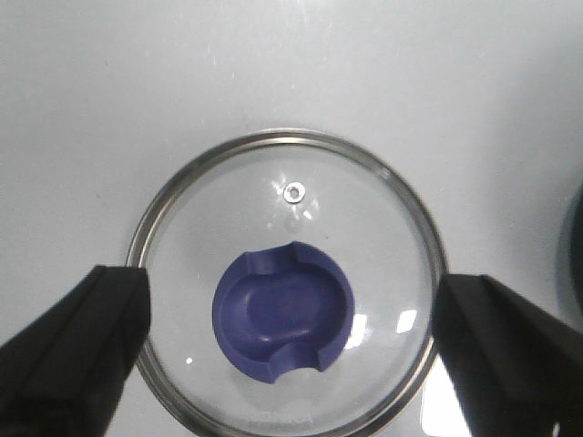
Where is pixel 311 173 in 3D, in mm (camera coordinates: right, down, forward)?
(11, -14, 242)

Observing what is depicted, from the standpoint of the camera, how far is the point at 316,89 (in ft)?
0.796

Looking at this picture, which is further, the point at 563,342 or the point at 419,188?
the point at 419,188

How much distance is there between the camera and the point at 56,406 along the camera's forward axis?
68 millimetres

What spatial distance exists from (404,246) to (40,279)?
19.7 centimetres

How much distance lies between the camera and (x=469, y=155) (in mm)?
243

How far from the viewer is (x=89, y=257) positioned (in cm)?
24.3

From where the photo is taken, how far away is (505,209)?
0.797ft

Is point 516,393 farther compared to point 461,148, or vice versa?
point 461,148

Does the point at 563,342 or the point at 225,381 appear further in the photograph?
the point at 225,381

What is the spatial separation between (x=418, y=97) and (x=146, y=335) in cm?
19.3

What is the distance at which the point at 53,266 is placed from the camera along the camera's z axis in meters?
0.243

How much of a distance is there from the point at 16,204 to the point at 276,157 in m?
0.142

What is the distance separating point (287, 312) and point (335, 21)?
15.5 centimetres

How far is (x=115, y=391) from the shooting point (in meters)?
0.085

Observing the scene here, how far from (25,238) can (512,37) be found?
28.3 centimetres

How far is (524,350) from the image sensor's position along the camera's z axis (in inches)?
3.20

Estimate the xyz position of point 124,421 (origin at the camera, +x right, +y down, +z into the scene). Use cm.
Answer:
(-8.8, 11.7, 23.6)

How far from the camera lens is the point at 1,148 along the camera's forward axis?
0.243 metres

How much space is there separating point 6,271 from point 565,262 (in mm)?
301

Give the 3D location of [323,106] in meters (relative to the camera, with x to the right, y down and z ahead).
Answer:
(0.017, -0.050, 0.243)
